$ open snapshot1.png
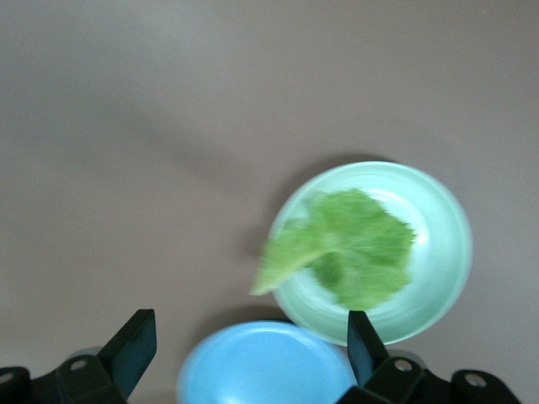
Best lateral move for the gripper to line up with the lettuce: right.
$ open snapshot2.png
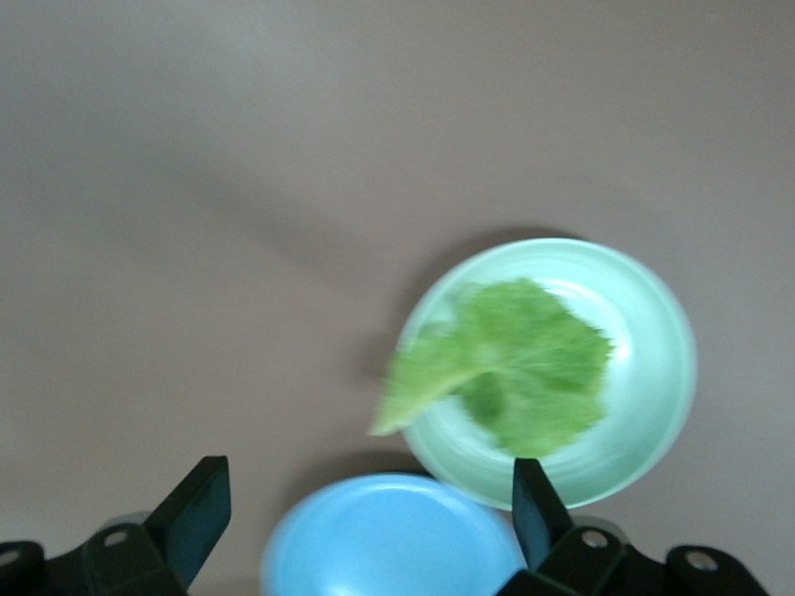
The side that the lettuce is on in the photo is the right.
